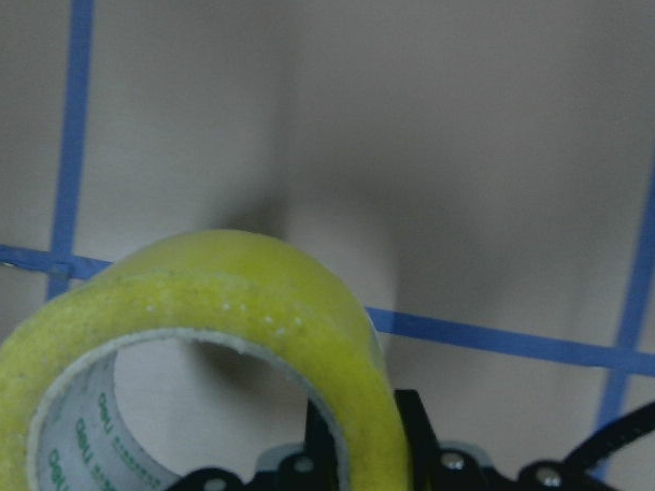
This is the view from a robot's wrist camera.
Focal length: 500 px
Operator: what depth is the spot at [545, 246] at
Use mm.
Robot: 211 mm
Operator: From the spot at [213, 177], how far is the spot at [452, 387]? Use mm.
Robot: 138 mm
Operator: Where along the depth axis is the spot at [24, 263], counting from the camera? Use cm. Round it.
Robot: 22 cm
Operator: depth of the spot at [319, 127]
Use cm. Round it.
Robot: 21 cm
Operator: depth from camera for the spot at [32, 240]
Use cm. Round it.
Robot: 22 cm
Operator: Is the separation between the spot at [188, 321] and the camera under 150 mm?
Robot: Yes
